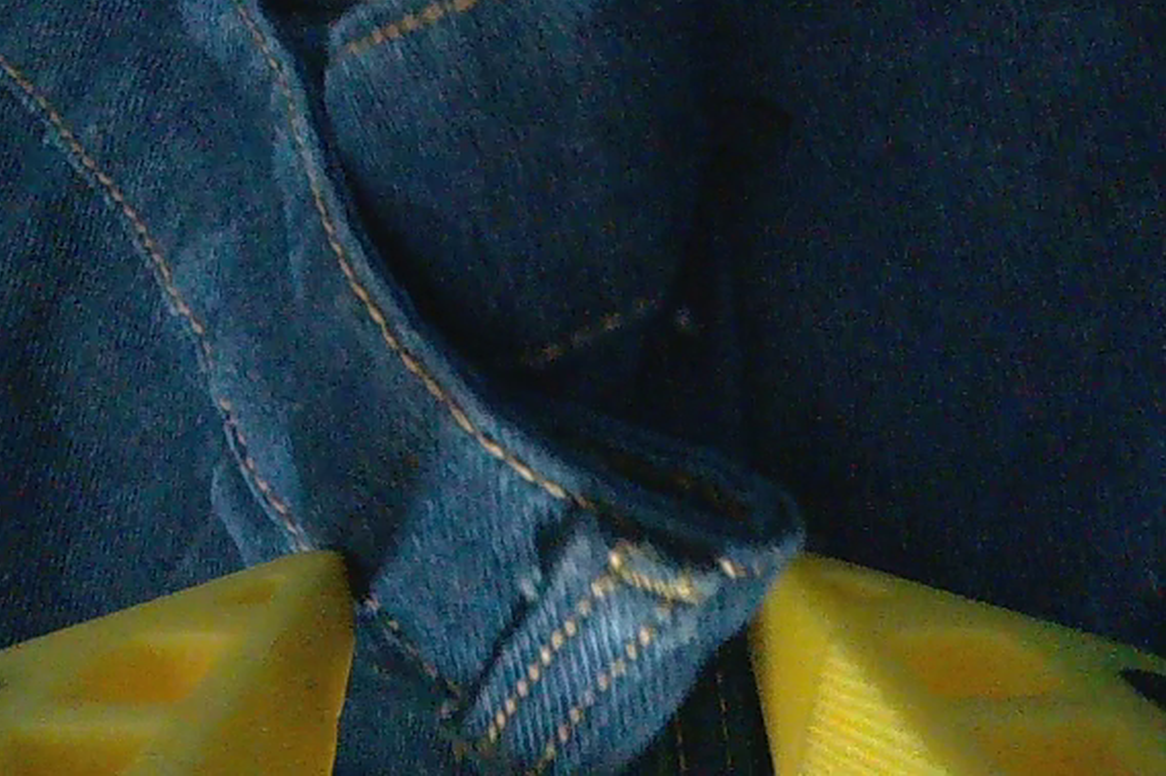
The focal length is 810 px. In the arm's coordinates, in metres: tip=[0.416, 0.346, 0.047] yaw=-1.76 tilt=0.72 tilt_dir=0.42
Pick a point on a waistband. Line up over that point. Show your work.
Waistband: pixel (493, 469)
Spot straight below the gripper: (548, 589)
Gap right in the image: about 0.003 m
Gap up in the image: about 0.016 m
Image right, in the arm's axes = (cos(yaw), sin(yaw)) = (cos(-1.76), sin(-1.76)) = (-0.188, -0.982)
Image up, in the arm's axes = (-sin(yaw), cos(yaw)) = (0.982, -0.188)
Move = gap right * image right + gap up * image up = 0.003 * (-0.188, -0.982) + 0.016 * (0.982, -0.188) = (0.015, -0.006) m
Target = tip + move = (0.416, 0.346) + (0.015, -0.006) = (0.431, 0.340) m
Length of the move = sqrt(0.015^2 + (-0.006)^2) = 0.016 m
Lined up to begin with (within 0.02 m)? 0.016 < 0.02, so yes
